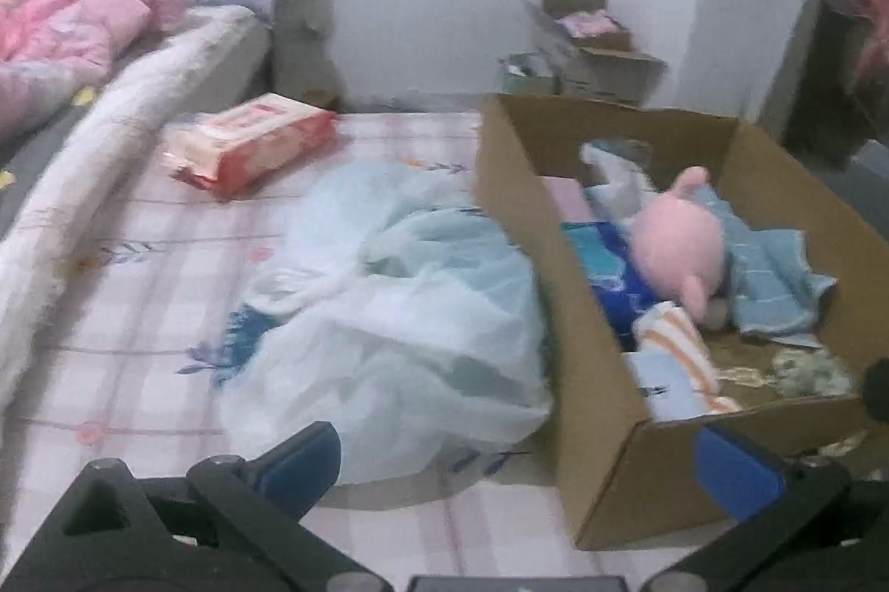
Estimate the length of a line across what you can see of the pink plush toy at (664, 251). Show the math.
True size ≈ 6.9 cm
Opposite edges: (632, 255), (723, 245)
Apparent size = √((723 − 632)² + (255 − 245)²) = 92 px
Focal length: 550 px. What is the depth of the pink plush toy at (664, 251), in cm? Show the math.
Depth = focal length × true size ÷ apparent size = 550 × 6.9 ÷ 92 = 41.2 cm
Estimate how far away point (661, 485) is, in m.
0.241
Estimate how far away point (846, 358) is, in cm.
38.6
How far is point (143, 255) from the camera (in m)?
0.406
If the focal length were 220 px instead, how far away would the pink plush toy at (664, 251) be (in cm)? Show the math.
Depth = focal length × true size ÷ apparent size = 220 × 6.9 ÷ 92 = 16.5 cm
